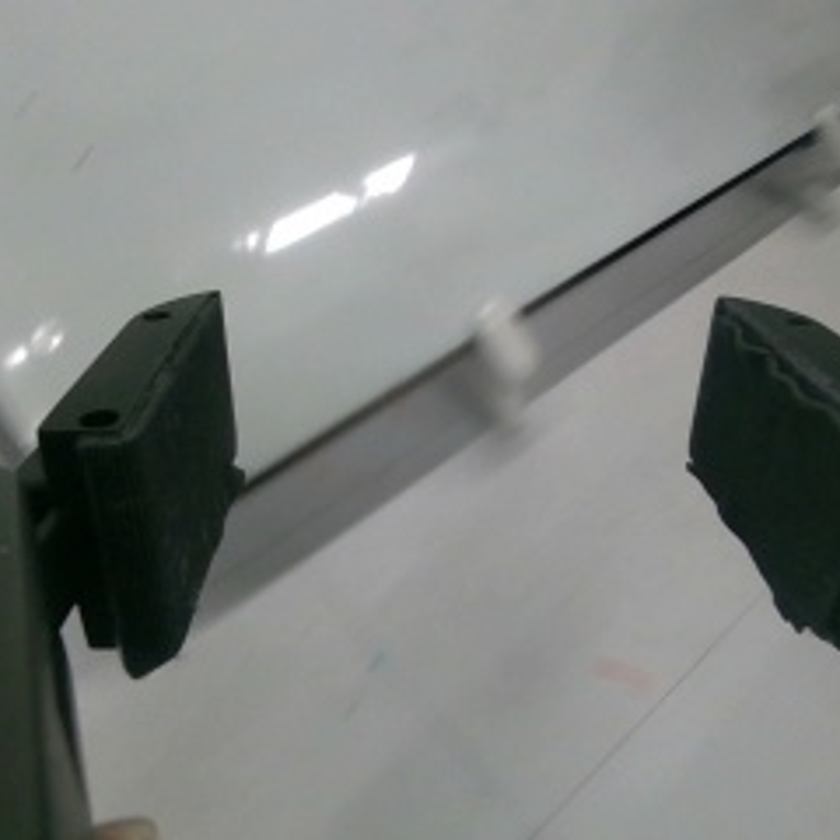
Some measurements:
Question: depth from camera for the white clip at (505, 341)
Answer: Its depth is about 20.3 cm.

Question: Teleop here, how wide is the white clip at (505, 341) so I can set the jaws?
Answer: My estimate is 1.5 cm.

